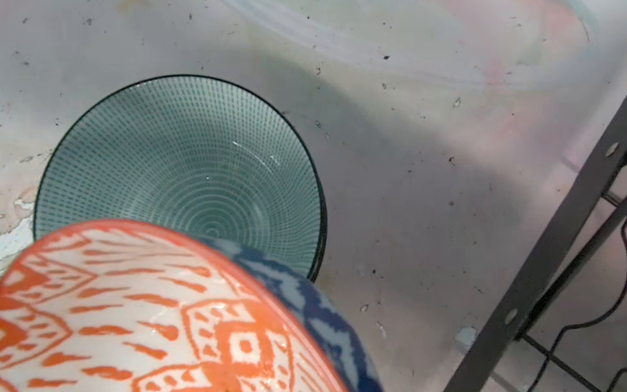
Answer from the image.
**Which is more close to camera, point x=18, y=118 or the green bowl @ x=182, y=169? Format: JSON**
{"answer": "green bowl @ x=182, y=169"}

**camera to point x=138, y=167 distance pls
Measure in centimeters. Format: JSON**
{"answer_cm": 22.2}

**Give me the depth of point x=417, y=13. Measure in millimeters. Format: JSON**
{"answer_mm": 297}

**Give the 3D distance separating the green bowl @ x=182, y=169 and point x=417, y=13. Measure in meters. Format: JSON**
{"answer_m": 0.182}

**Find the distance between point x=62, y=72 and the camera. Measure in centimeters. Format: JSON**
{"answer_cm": 30.2}

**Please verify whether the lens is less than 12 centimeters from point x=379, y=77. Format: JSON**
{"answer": false}

